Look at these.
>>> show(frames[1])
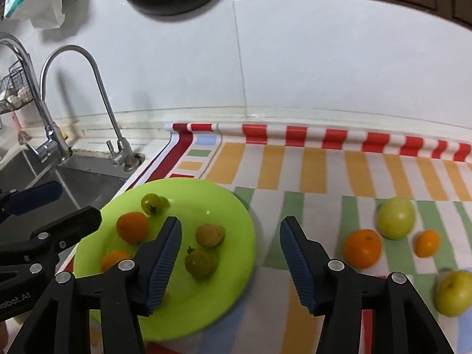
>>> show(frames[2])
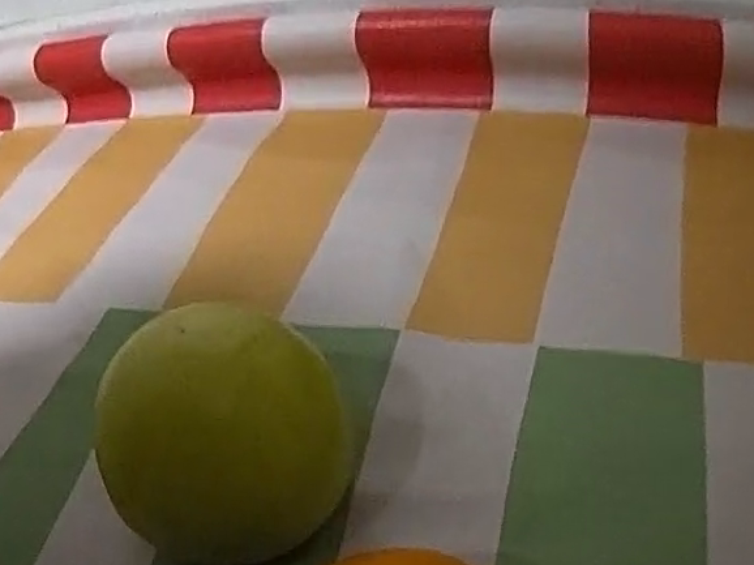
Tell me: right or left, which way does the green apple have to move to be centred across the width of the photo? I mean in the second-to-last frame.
Left
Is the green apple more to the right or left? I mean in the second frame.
Left
